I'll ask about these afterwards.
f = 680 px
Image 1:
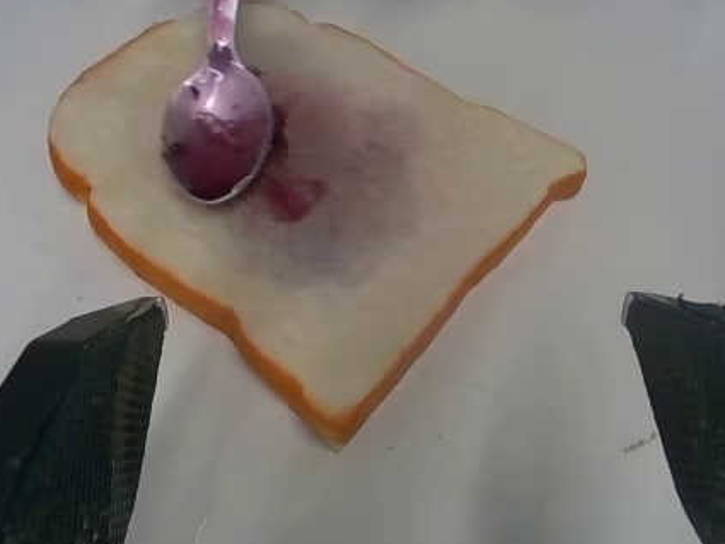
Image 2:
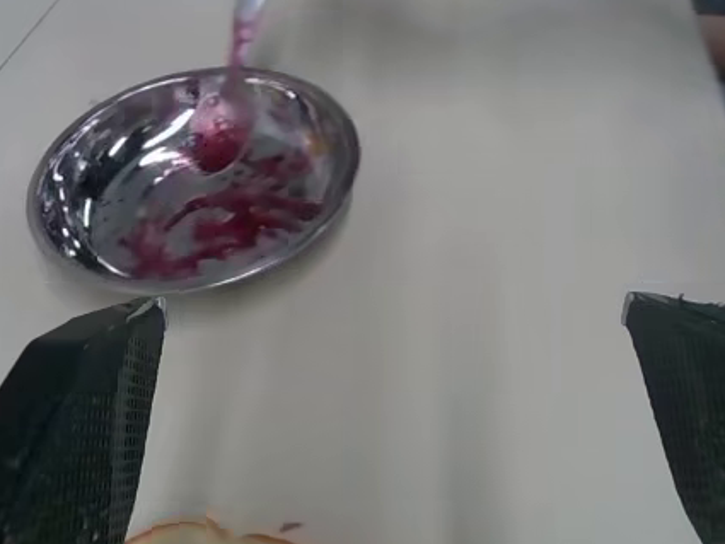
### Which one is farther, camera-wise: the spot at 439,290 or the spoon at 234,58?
spoon at 234,58

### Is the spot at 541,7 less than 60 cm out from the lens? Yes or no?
Yes

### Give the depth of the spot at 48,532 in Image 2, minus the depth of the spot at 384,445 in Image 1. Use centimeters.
-9.0

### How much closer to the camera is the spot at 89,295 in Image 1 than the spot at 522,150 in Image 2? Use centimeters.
13.9

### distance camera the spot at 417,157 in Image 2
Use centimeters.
31.0

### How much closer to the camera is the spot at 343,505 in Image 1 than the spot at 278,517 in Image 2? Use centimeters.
6.1

